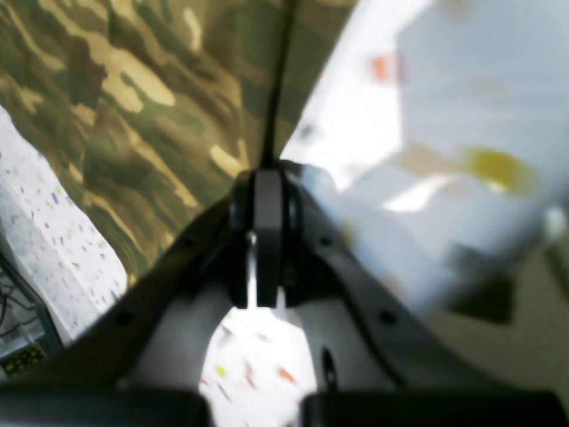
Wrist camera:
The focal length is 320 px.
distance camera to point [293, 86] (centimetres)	9.9
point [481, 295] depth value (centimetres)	9.3
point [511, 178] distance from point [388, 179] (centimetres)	2.9
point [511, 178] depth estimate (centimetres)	7.7
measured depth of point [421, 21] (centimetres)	7.5
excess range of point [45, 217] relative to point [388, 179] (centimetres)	24.4
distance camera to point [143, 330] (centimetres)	5.9
